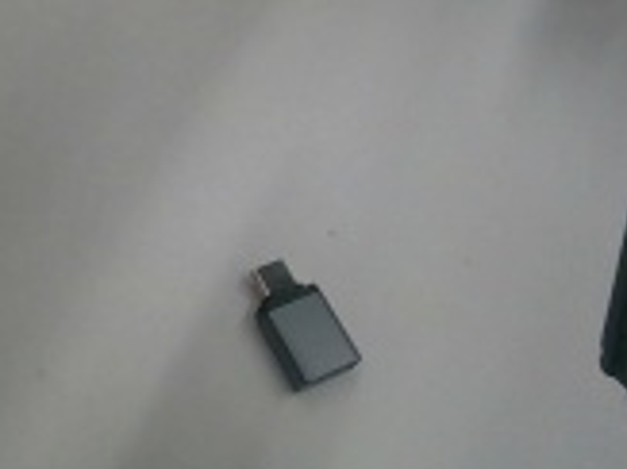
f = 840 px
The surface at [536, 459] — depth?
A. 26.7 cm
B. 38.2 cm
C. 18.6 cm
C
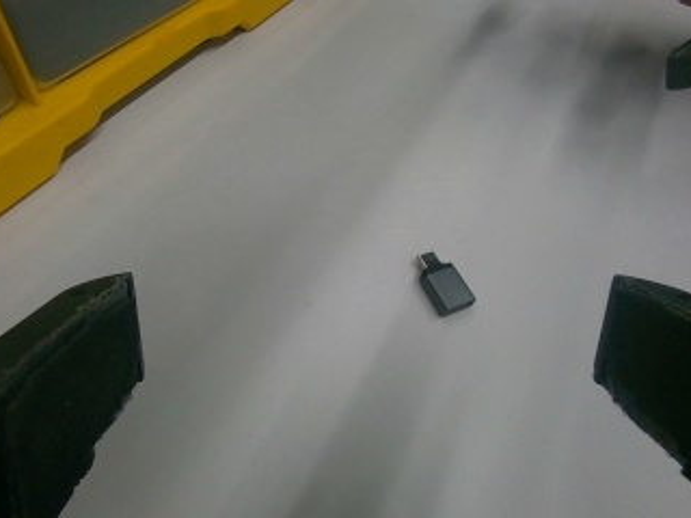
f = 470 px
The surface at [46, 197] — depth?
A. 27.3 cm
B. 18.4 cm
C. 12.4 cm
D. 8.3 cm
B
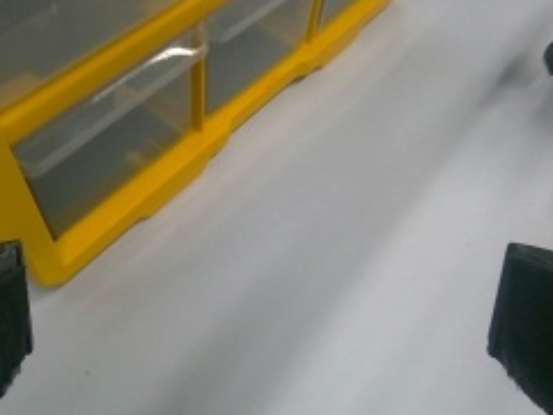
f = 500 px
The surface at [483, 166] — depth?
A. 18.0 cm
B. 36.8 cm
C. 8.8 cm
B
